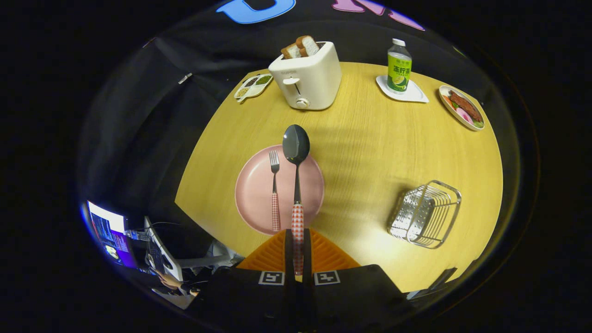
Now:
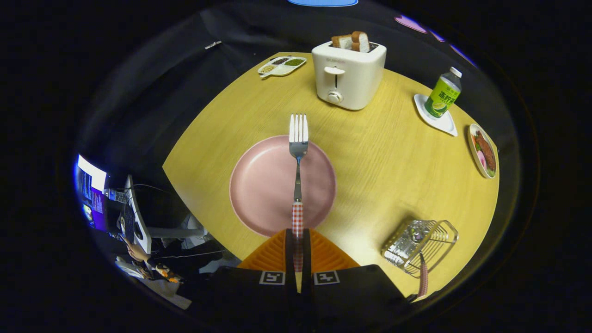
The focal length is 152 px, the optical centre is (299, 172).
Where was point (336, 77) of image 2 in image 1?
[296, 85]
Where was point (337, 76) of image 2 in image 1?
[296, 84]
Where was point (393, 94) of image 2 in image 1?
[357, 83]
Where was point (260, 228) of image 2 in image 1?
[271, 231]
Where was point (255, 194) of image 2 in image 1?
[259, 202]
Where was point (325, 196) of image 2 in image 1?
[315, 192]
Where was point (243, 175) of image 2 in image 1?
[245, 189]
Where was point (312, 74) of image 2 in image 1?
[279, 88]
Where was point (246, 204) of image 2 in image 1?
[254, 212]
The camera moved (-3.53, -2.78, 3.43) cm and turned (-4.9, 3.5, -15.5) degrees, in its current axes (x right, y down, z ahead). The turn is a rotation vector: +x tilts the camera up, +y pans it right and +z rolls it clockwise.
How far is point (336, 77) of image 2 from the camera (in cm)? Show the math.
Same point in image 1: (296, 85)
Lens distortion: too large to triangulate
Depth ≈ 22.8 cm
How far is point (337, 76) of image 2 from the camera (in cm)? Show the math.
Same point in image 1: (296, 84)
Lens distortion: too large to triangulate
Depth ≈ 22.6 cm
